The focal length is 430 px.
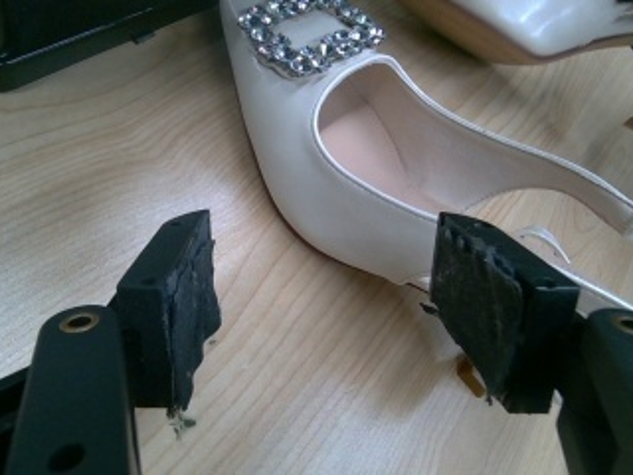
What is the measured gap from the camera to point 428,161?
19.9 centimetres

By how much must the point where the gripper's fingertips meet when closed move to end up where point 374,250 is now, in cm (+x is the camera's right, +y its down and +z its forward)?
(2.0, 0.3, 4.4)

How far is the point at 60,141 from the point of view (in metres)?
0.148

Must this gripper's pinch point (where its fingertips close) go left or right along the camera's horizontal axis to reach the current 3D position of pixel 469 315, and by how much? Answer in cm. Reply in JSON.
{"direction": "right", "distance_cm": 3.1}

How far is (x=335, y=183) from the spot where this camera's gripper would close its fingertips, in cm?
4.8

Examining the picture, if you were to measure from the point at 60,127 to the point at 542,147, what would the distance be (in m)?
0.294

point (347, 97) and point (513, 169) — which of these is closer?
point (513, 169)

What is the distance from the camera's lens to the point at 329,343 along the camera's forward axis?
17.4cm

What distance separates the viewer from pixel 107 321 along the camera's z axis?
0.067m

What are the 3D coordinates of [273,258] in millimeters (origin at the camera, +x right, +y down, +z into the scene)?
(-18, 9, 175)

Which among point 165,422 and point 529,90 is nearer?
point 165,422

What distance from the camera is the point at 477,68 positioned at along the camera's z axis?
0.300m

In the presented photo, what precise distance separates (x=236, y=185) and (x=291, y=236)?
32mm

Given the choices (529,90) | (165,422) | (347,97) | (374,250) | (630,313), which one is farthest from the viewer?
(529,90)

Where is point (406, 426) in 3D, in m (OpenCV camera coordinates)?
(0.037, 0.078, 0.180)

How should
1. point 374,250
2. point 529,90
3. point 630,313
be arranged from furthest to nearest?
point 529,90 → point 374,250 → point 630,313

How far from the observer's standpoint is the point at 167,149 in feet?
0.551

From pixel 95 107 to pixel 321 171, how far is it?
0.091 metres

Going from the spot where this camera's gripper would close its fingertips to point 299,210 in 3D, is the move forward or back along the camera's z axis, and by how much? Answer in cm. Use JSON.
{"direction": "forward", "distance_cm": 5.5}

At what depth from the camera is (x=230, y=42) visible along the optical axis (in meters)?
0.176

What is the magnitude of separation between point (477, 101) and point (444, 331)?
0.525 ft

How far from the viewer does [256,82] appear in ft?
0.550

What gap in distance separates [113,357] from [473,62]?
1.011 ft

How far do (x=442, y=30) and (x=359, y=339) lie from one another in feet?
0.687

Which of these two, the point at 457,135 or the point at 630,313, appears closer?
the point at 630,313

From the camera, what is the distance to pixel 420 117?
0.193m

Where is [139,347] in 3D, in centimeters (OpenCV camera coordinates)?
(-3.1, 1.9, 7.1)
